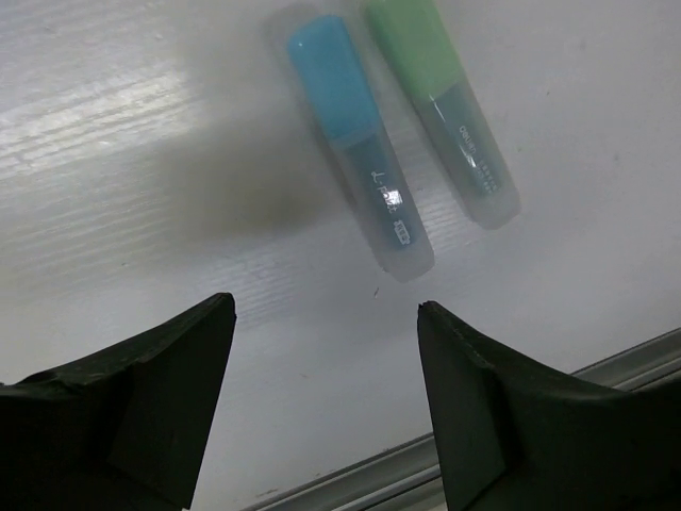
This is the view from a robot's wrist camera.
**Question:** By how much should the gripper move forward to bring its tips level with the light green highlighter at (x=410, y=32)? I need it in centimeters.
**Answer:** About 8.5 cm.

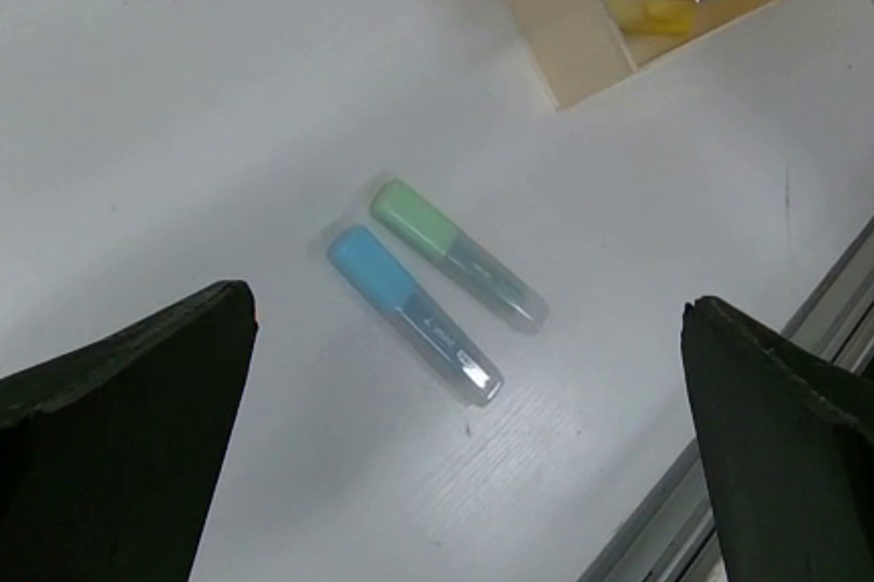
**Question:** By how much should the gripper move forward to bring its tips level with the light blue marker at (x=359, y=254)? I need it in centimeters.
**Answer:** About 15.2 cm.

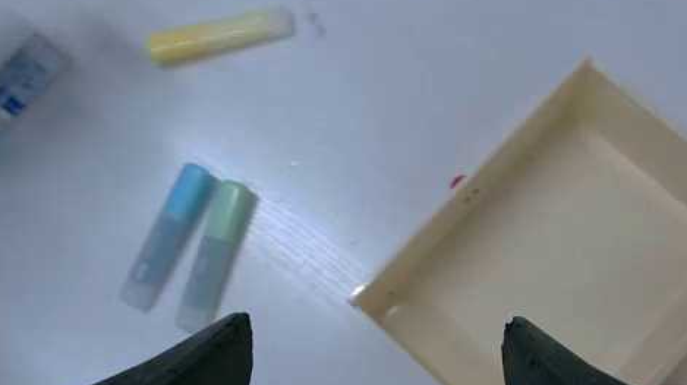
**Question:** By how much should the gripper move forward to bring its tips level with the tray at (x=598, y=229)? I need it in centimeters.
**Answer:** About 20.6 cm.

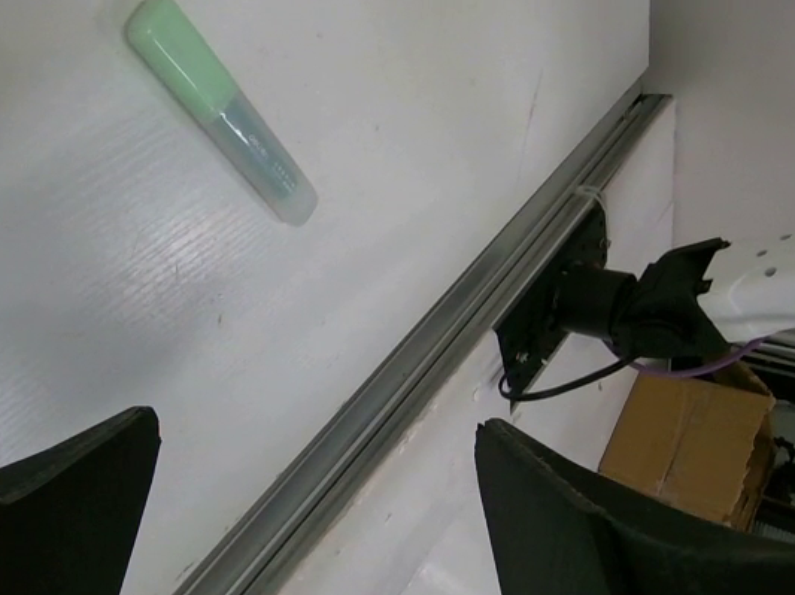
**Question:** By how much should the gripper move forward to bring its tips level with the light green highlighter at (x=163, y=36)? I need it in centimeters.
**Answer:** About 15.3 cm.

